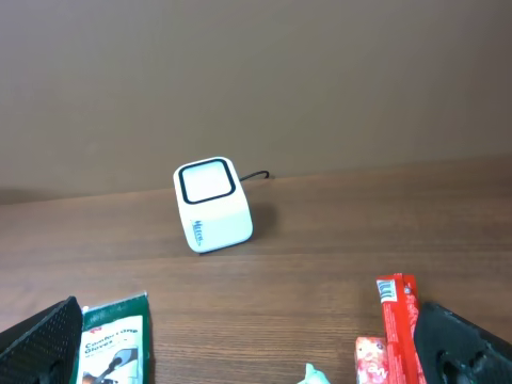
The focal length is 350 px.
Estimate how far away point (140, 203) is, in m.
0.65
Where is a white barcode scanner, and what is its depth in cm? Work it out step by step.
Location: (210, 193)
Opposite edges: (179, 212), (244, 195)
Size in pixels = sqrt((244 - 179)**2 + (212 - 195)**2) = 67 px
Physical size ~ 8.8 cm
Distance = focal length * physical size / size in pixels = 350 * 8.8 / 67 = 46.0 cm
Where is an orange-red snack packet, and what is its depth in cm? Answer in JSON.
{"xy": [397, 287], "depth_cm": 29.6}
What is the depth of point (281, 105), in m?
0.58
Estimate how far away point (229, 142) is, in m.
0.63
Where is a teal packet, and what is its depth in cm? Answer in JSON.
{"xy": [113, 356], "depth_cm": 32.9}
